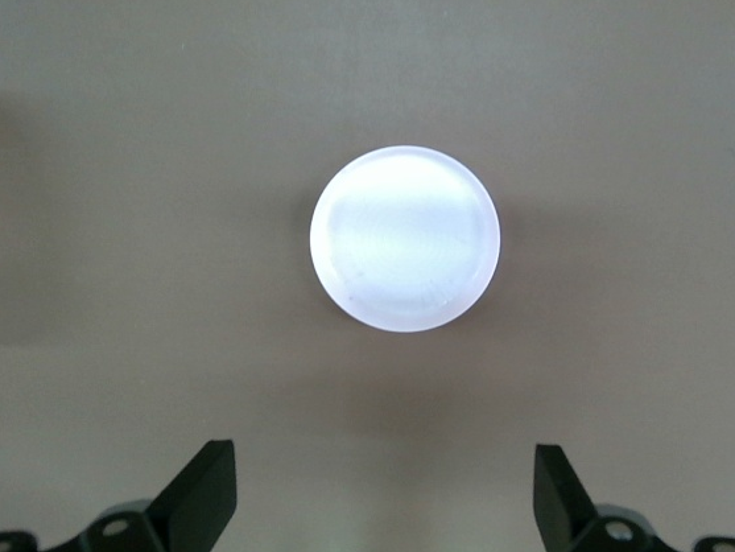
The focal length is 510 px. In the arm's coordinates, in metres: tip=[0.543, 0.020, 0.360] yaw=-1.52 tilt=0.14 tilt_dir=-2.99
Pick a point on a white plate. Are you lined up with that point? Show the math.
White plate: at (407, 222)
Spot straight below the gripper: (403, 240)
Gap right in the image ≈ 0.004 m
Gap up in the image ≈ 0.018 m
Image right, in the arm's axes = (cos(yaw), sin(yaw)) = (cos(-1.52), sin(-1.52)) = (0.051, -0.999)
Image up, in the arm's axes = (-sin(yaw), cos(yaw)) = (0.999, 0.051)
Move = gap right × image right + gap up × image up = 0.004 × (0.051, -0.999) + 0.018 × (0.999, 0.051) = (0.018, -0.003) m
Goal = tip + move = (0.543, 0.020) + (0.018, -0.003) = (0.561, 0.017) m
Length of the move = √(0.018² + (-0.003)²) = 0.018 m
Lined up (within 0.02 m)? 0.018 < 0.02, so yes
